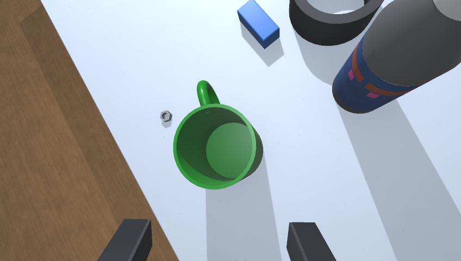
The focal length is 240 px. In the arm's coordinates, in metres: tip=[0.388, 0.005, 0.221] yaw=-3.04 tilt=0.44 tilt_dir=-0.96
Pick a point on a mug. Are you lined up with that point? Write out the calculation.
Mug: pixel (216, 143)
Going straight down, the gripper lands at: (255, 188)
Offset right in the picture ≈ -0.049 m
Offset up in the picture ≈ 0.051 m
Picture right, in the arm's axes = (cos(yaw), sin(yaw)) = (cos(-3.04), sin(-3.04)) = (-0.995, -0.101)
Picture up, in the arm's axes = (-sin(yaw), cos(yaw)) = (0.101, -0.995)
Move = offset right × picture right + offset up × picture up = -0.049 × (-0.995, -0.101) + 0.051 × (0.101, -0.995) = (0.054, -0.046) m
New position = tip + move = (0.388, 0.005) + (0.054, -0.046) = (0.442, -0.041) m
Length of the move = √(0.054² + (-0.046)²) = 0.071 m
Lined up (within 0.02 m)? 0.071 ≥ 0.02, so no
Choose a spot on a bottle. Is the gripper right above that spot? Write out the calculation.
Bottle: pixel (400, 53)
Going straight down, the gripper lands at: (255, 188)
Offset right in the picture ≈ 0.098 m
Offset up in the picture ≈ 0.100 m
Picture right, in the arm's axes = (cos(yaw), sin(yaw)) = (cos(-3.04), sin(-3.04)) = (-0.995, -0.101)
Picture up, in the arm's axes = (-sin(yaw), cos(yaw)) = (0.101, -0.995)
Move = offset right × picture right + offset up × picture up = 0.098 × (-0.995, -0.101) + 0.100 × (0.101, -0.995) = (-0.087, -0.109) m
New position = tip + move = (0.388, 0.005) + (-0.087, -0.109) = (0.301, -0.104) m
Length of the move = √((-0.087)² + (-0.109)²) = 0.139 m
Lined up (within 0.02 m)? 0.139 ≥ 0.02, so no
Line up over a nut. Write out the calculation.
Nut: pixel (163, 115)
Going straight down, the gripper lands at: (255, 188)
Offset right in the picture ≈ -0.121 m
Offset up in the picture ≈ 0.088 m
Picture right, in the arm's axes = (cos(yaw), sin(yaw)) = (cos(-3.04), sin(-3.04)) = (-0.995, -0.101)
Picture up, in the arm's axes = (-sin(yaw), cos(yaw)) = (0.101, -0.995)
Move = offset right × picture right + offset up × picture up = -0.121 × (-0.995, -0.101) + 0.088 × (0.101, -0.995) = (0.129, -0.075) m
New position = tip + move = (0.388, 0.005) + (0.129, -0.075) = (0.517, -0.070) m
Length of the move = √(0.129² + (-0.075)²) = 0.149 m
Lined up already (within 0.02 m)? 0.149 ≥ 0.02, so no
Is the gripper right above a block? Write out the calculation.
Block: pixel (259, 23)
Going straight down, the gripper lands at: (255, 188)
Offset right in the picture ≈ 0.002 m
Offset up in the picture ≈ 0.191 m
Picture right, in the arm's axes = (cos(yaw), sin(yaw)) = (cos(-3.04), sin(-3.04)) = (-0.995, -0.101)
Picture up, in the arm's axes = (-sin(yaw), cos(yaw)) = (0.101, -0.995)
Move = offset right × picture right + offset up × picture up = 0.002 × (-0.995, -0.101) + 0.191 × (0.101, -0.995) = (0.017, -0.190) m
New position = tip + move = (0.388, 0.005) + (0.017, -0.190) = (0.405, -0.185) m
Length of the move = √(0.017² + (-0.190)²) = 0.191 m
Lined up (within 0.02 m)? 0.191 ≥ 0.02, so no
